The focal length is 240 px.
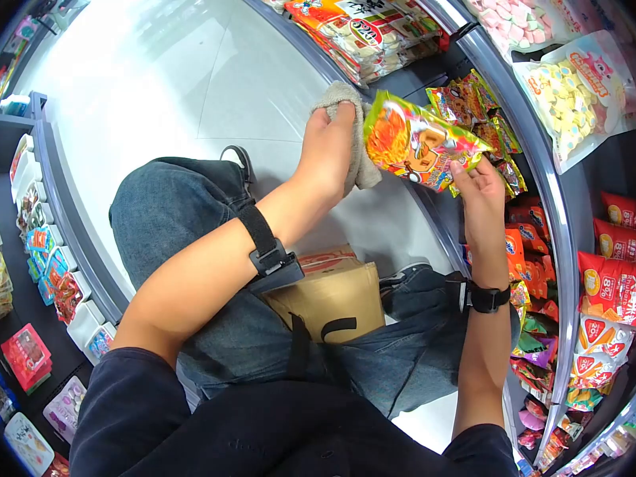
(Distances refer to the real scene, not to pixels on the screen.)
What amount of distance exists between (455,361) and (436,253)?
57.1 cm

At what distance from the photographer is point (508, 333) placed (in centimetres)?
25.9

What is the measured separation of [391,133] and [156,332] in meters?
0.336

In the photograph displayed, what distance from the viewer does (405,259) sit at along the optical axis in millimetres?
843

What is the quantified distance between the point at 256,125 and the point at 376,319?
0.662 meters

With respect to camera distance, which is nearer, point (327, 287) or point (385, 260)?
point (327, 287)

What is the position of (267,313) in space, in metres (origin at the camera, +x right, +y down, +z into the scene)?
(-0.083, 0.123, 0.381)

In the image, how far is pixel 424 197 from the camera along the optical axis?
0.652m

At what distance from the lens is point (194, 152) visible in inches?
27.97

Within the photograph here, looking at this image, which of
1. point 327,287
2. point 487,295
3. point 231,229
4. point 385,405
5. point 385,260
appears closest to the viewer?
point 231,229

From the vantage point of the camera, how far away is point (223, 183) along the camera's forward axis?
1.528 ft

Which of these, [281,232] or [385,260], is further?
[385,260]

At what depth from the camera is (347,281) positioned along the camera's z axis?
506 millimetres

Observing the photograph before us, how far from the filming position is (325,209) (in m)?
0.259

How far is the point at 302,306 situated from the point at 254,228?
32.2 centimetres

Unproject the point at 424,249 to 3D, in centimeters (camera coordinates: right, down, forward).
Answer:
(40.0, 4.3, 85.6)

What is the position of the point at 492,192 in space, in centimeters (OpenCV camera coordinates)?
(21.7, -5.7, 24.4)

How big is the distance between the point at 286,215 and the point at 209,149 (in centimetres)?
63.1

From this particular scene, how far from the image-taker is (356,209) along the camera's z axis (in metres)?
0.788

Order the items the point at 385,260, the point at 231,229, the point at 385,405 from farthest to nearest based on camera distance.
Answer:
the point at 385,260
the point at 385,405
the point at 231,229

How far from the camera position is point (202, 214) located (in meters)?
0.281

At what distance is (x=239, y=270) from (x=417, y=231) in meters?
0.759

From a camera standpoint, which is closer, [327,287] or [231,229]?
[231,229]
